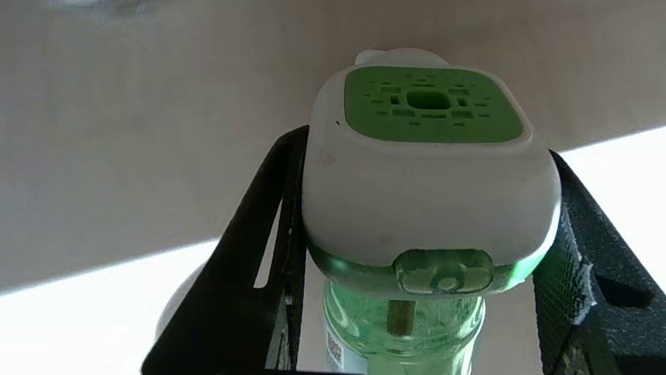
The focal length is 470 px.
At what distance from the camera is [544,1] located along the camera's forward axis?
0.543ft

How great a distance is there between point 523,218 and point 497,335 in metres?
0.110

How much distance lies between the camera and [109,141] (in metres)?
0.188

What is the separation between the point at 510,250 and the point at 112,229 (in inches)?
6.25

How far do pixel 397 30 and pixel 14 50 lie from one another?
14.6 centimetres

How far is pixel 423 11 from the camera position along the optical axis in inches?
6.69

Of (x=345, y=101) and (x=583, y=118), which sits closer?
(x=345, y=101)

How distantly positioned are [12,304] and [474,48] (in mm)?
204

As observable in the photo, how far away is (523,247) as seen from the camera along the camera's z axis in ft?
0.276

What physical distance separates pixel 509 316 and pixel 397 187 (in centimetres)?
11.8

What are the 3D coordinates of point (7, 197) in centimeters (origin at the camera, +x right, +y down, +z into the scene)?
(-12.7, 0.4, 19.6)

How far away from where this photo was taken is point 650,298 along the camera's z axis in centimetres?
7.2

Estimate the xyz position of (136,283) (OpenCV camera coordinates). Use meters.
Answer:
(-0.075, 0.037, 0.191)

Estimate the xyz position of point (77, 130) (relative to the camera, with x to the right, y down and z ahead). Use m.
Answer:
(-0.098, -0.022, 0.190)

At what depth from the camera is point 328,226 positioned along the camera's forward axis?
0.288ft

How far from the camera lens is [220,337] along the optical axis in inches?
2.80

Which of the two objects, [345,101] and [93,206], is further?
[93,206]

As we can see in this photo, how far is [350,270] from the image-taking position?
3.51 inches

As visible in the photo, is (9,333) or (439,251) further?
(9,333)

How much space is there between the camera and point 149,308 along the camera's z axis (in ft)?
0.626

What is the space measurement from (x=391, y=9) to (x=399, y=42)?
13mm
